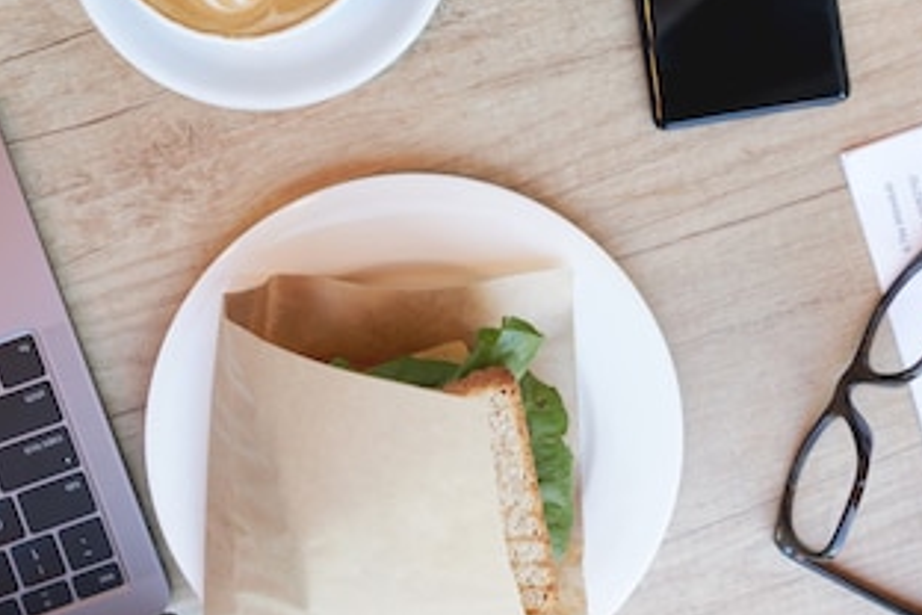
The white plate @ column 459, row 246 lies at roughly 82.3 cm from the camera.
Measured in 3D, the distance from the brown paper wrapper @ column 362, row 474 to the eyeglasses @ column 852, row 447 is 18.6 cm.
